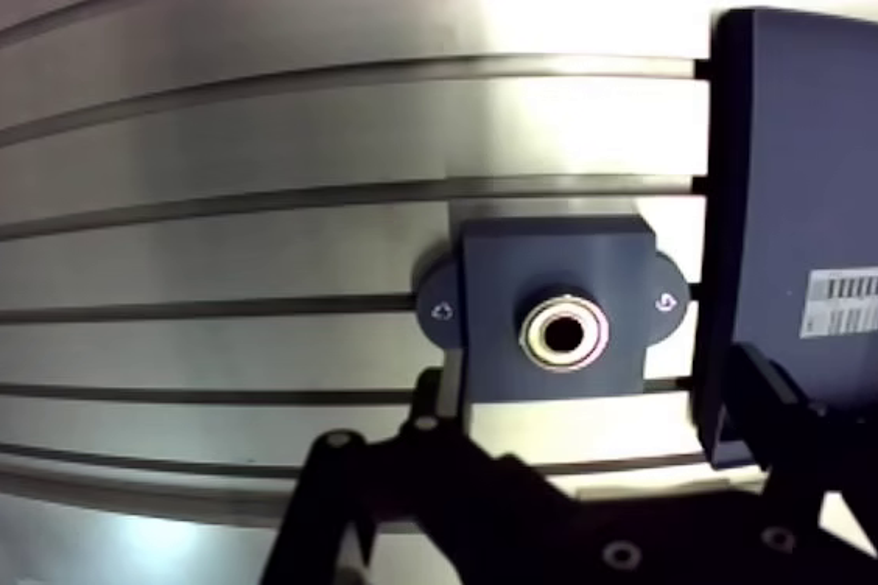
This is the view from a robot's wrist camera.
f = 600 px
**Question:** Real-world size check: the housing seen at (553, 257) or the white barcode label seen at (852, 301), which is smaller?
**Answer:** white barcode label

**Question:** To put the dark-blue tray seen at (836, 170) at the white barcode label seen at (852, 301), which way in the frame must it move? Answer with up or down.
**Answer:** down

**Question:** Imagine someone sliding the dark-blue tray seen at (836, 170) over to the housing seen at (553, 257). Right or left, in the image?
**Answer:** left

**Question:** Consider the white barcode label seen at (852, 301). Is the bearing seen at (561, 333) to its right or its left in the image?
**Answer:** left

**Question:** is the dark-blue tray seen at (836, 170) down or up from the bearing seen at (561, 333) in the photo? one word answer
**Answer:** up

